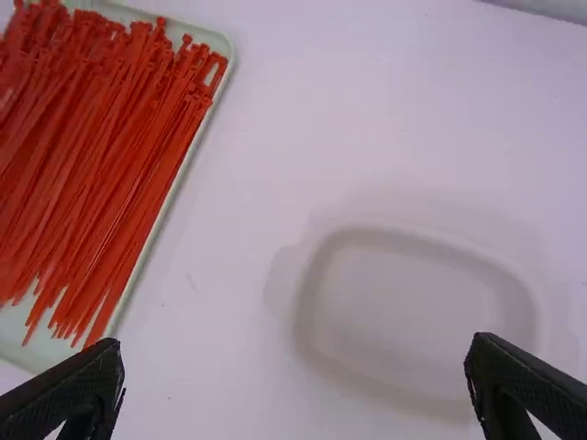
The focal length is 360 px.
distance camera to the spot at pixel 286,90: 37.2 cm
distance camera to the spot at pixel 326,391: 30.7 cm
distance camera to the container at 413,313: 31.4 cm
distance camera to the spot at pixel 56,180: 35.9 cm
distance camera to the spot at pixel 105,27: 39.6 cm
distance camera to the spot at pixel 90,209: 35.0 cm
